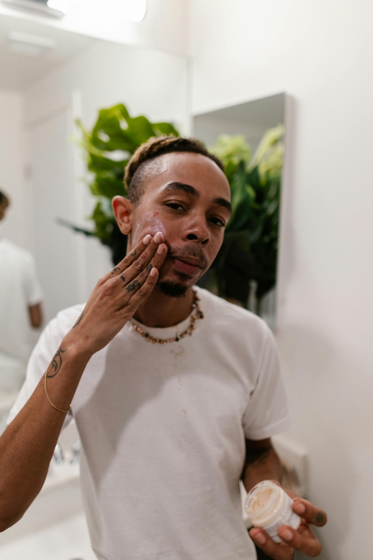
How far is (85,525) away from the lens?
115 centimetres

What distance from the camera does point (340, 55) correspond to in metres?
1.05

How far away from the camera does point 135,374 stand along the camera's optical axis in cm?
73

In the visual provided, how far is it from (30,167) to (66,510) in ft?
3.27

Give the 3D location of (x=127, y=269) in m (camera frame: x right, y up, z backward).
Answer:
(-0.09, 0.02, -0.61)

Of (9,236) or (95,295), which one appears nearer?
(95,295)

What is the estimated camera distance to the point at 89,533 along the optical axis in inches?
31.7

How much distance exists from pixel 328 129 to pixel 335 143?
1.7 inches

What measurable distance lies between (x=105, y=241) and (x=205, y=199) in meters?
0.72

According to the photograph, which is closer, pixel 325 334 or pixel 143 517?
pixel 143 517

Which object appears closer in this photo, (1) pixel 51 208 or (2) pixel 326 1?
(2) pixel 326 1

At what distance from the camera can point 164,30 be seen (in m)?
1.47

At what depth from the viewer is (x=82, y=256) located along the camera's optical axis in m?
1.37

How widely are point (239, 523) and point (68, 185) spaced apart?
1.06 meters

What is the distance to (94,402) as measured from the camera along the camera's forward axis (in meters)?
0.72

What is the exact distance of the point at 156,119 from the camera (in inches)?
60.5

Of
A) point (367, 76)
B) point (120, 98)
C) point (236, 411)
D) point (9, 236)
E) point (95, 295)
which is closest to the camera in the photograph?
point (95, 295)

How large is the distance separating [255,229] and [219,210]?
22.8 inches

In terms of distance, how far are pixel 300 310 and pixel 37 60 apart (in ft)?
3.53

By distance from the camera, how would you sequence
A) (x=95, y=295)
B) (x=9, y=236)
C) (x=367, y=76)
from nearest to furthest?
(x=95, y=295) → (x=367, y=76) → (x=9, y=236)

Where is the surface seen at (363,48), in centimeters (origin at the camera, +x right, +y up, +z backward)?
(42, 55, -99)

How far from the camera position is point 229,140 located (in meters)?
1.38

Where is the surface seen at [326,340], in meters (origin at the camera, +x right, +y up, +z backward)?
(0.39, -0.17, -1.16)
